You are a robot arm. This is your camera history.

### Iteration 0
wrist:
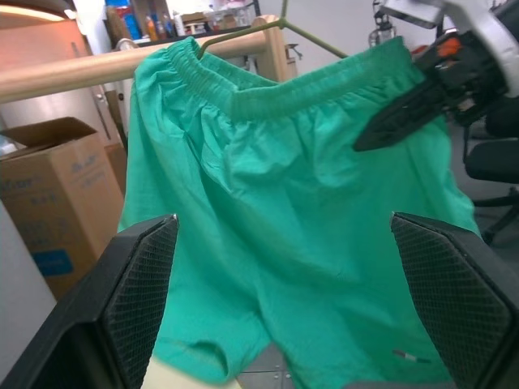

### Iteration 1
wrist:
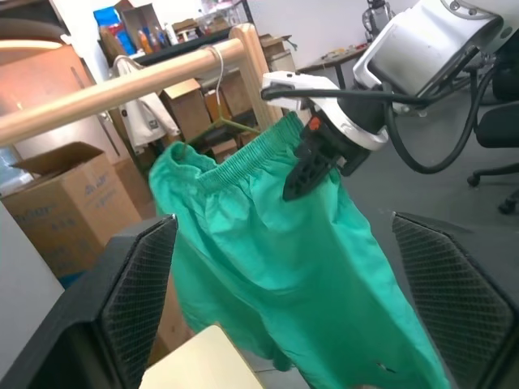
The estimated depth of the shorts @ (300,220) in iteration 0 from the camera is 30.6 cm.

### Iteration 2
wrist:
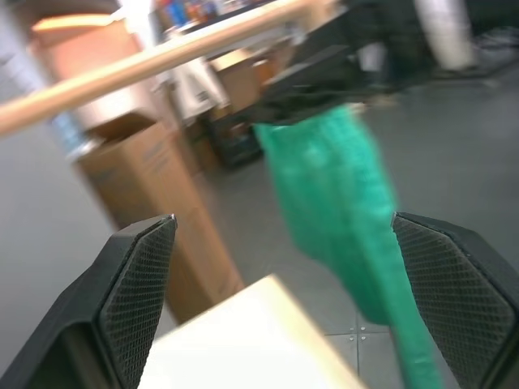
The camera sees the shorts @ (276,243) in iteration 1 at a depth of 37.5 cm.
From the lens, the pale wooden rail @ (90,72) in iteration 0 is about 30.0 cm away.
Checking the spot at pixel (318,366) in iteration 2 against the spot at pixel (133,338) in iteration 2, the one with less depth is the spot at pixel (133,338) in iteration 2.
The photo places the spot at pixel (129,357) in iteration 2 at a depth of 6.9 cm.
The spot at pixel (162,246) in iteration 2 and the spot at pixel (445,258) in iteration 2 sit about 7.6 cm from each other.
